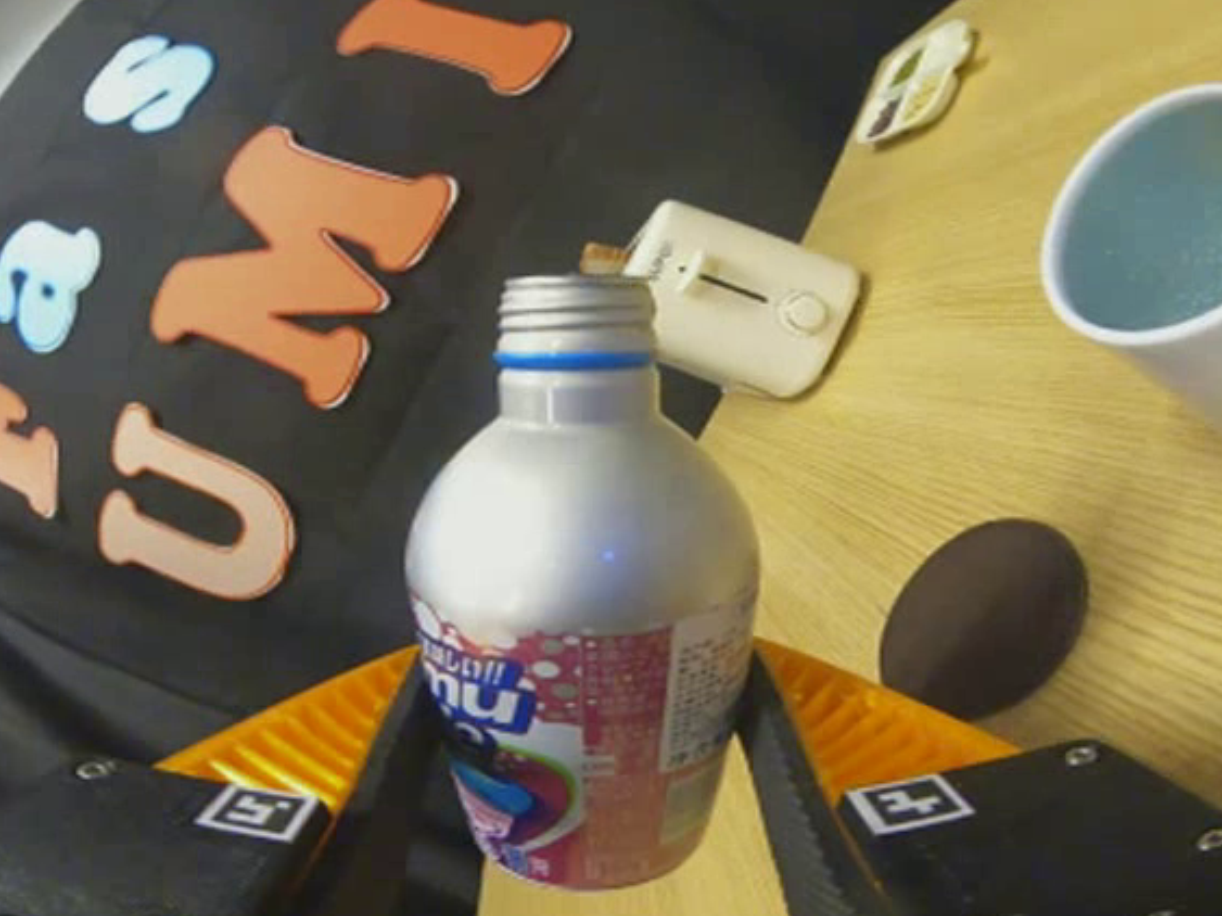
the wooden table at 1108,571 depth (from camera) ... 163 millimetres
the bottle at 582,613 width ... 57 millimetres
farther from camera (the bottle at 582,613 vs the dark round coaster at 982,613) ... the dark round coaster
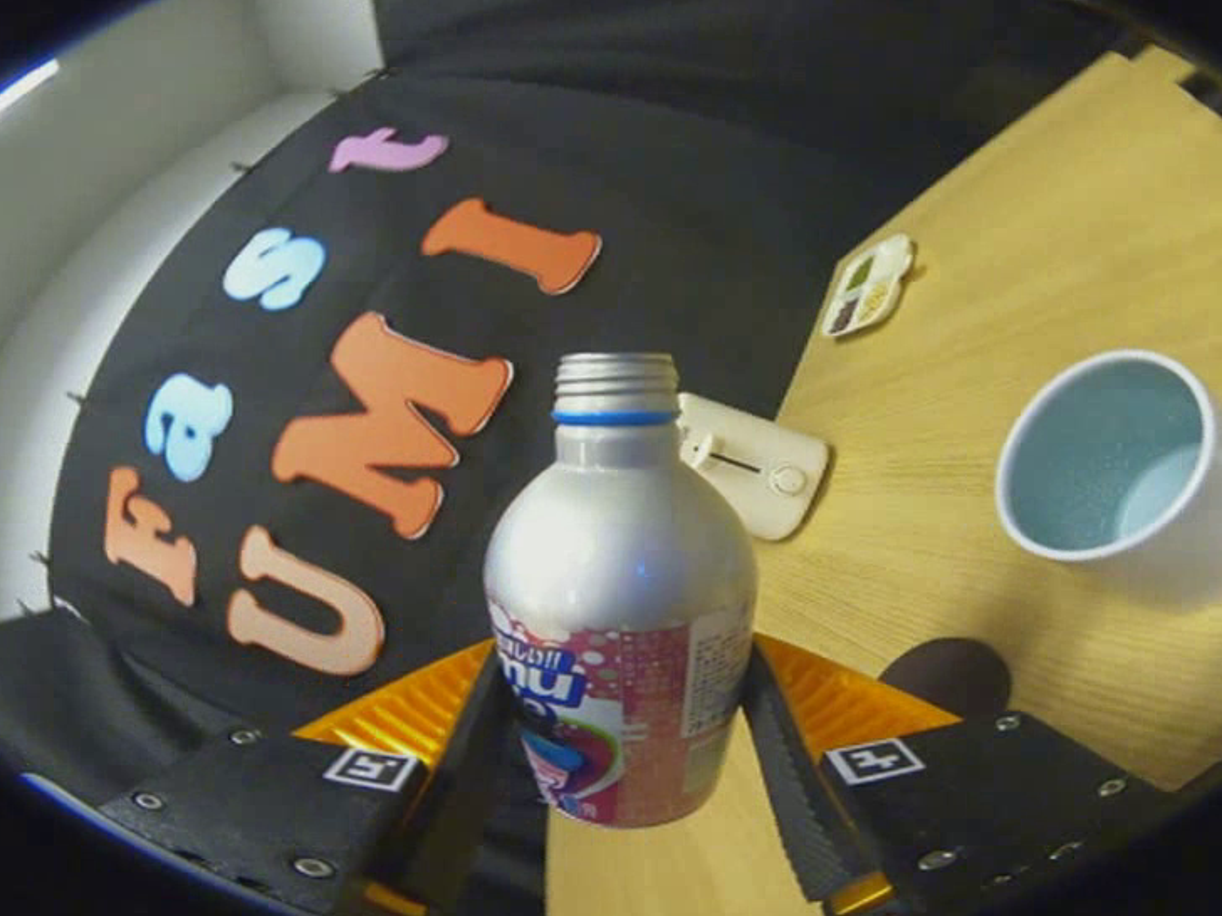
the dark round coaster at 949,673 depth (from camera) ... 209 millimetres
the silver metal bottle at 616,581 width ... 57 millimetres
